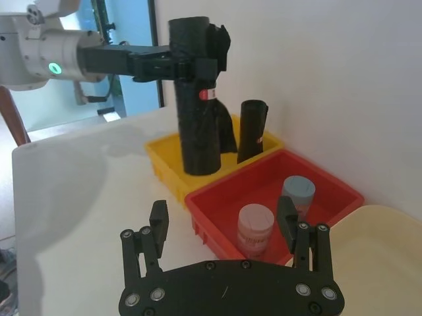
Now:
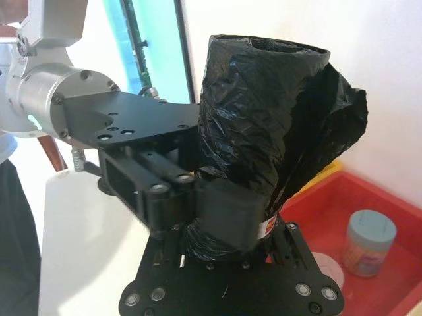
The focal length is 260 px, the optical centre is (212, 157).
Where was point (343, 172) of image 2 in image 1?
[284, 150]
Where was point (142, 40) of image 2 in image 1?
[110, 22]
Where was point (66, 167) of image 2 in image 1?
[29, 141]
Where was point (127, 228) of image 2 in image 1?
[98, 193]
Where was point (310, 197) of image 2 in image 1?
[257, 168]
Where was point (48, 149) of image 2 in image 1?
[11, 122]
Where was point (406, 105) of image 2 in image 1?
[329, 96]
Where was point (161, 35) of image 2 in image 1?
[131, 19]
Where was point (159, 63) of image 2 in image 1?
hidden
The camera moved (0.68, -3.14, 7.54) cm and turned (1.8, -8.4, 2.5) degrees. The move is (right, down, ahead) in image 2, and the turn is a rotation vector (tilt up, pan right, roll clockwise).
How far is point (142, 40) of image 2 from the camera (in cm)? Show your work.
Match in image 1: (110, 22)
Lens distortion: small
With the camera's turn undone = (110, 22) rotated by (-1.8, 8.4, -2.5) degrees = (148, 42)
Parallax in x = 148 - 142 = 6 px, too small to triangulate
Estimated depth ~ 147.4 cm
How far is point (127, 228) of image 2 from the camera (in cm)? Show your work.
Match in image 1: (98, 193)
Lens distortion: small
With the camera's turn undone = (98, 193) rotated by (-1.8, 8.4, -2.5) degrees = (142, 203)
Parallax in y = 203 - 228 = -25 px
Pixels from centre = 203 - 157 = 46 px
Depth = (focal length * move down - pixels from centre * move ahead) / parallax = (260 * (-3.14) - 46 * 7.54) / (-25) = (-816.4 - 346.84) / (-25) = -1163.24 / (-25) = 46.5 cm
